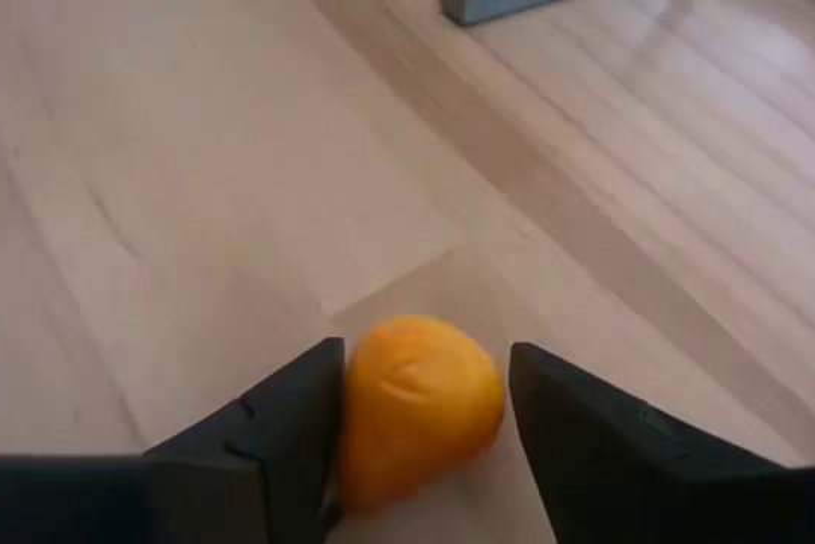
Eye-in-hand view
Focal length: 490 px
how much to nudge the hand left or right for the yellow fruit at (426, 390)
4 mm left
